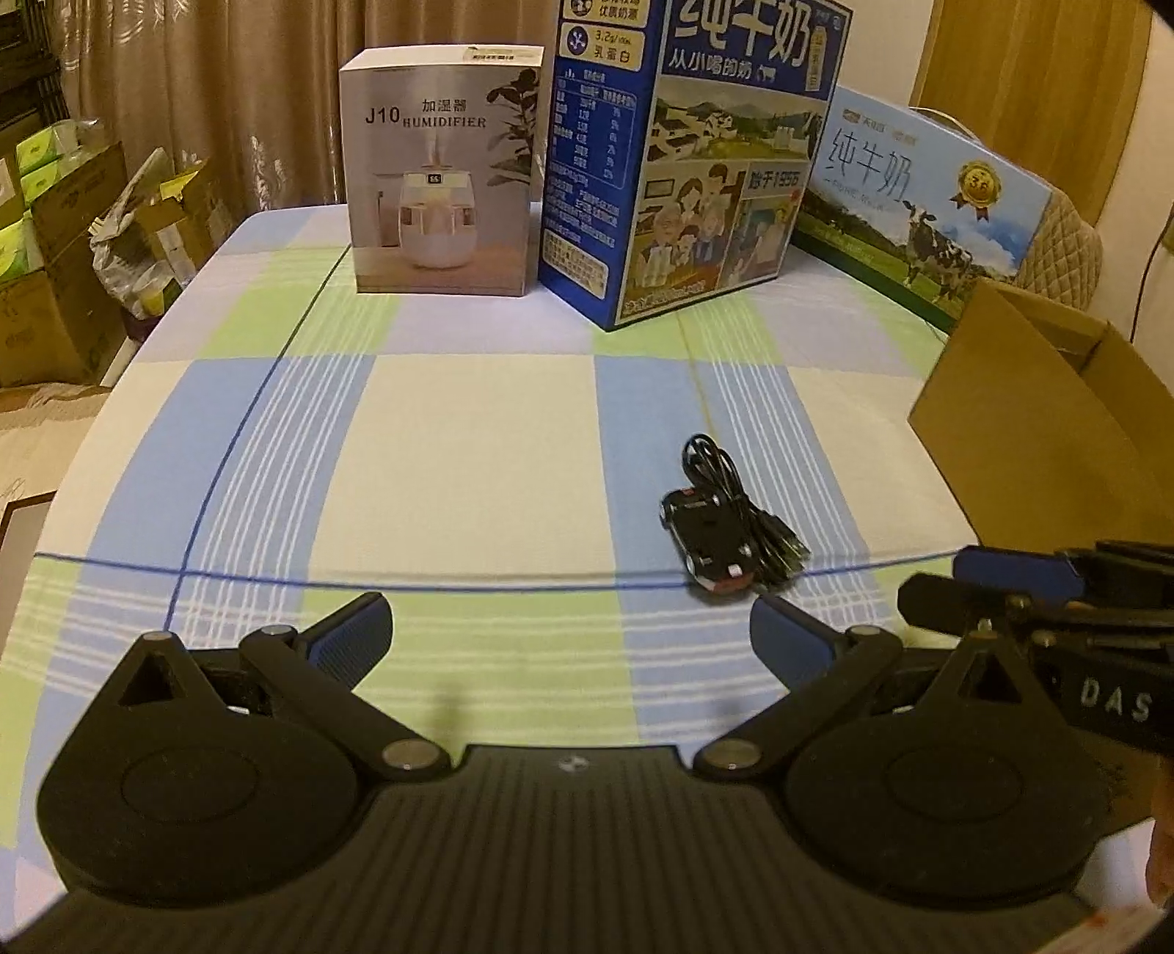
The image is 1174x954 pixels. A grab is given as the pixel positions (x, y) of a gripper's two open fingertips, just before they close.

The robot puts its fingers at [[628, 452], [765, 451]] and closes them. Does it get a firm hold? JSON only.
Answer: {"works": false, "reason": "slips"}

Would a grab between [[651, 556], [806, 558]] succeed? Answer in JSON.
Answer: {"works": true}

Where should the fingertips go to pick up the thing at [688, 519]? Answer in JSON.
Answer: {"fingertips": [[625, 537], [773, 503]]}

